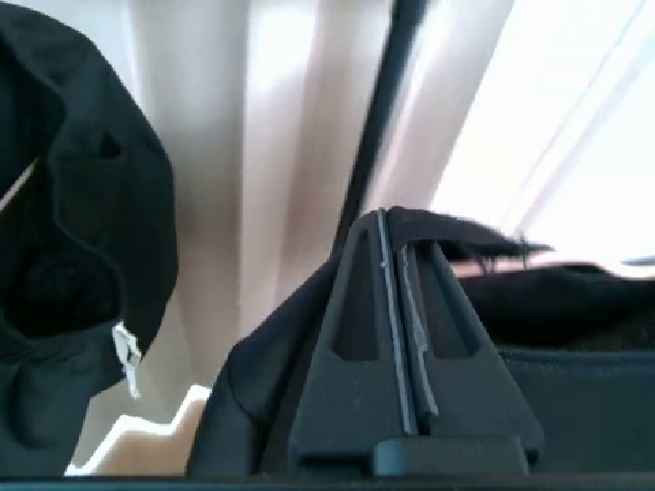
**Question:** Estimate depth: the spot at (x=251, y=51). Measure in meters.
**Answer:** 0.514 metres

**Question:** Give me the range from the camera to the spot at (x=304, y=261). Measure in meters.
**Answer:** 0.872 metres

**Question:** Camera-to-spot at (x=157, y=437) range? Measure in meters.
**Answer:** 1.134 metres

